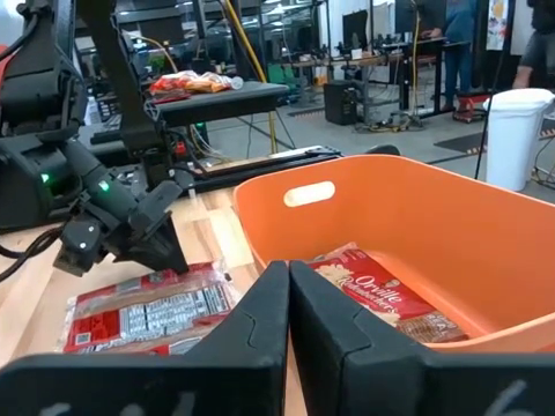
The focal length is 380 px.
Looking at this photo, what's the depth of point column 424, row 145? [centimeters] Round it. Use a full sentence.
Along the camera's viewing axis, point column 424, row 145 is 304 cm out.

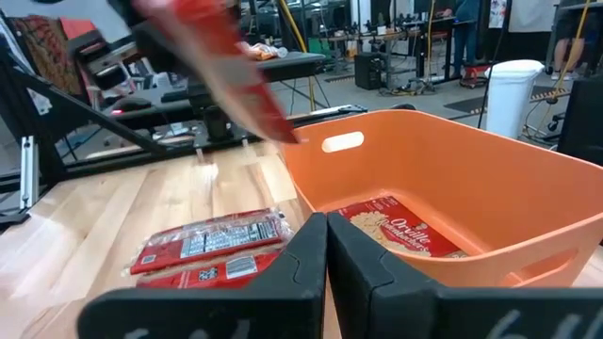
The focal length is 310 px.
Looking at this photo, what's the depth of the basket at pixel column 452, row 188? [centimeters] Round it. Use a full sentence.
Along the camera's viewing axis, the basket at pixel column 452, row 188 is 34 cm out.

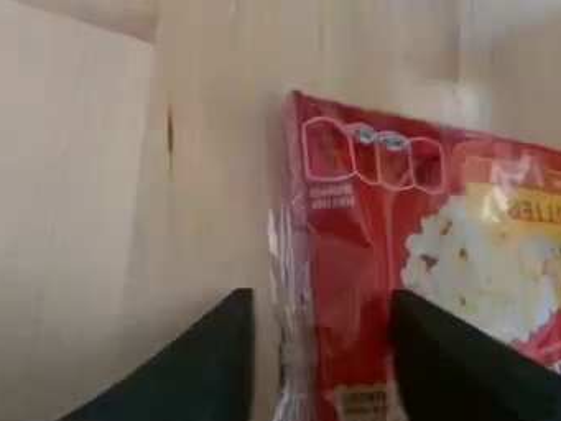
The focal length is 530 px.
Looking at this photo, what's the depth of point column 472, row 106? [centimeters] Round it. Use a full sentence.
Along the camera's viewing axis, point column 472, row 106 is 16 cm out.

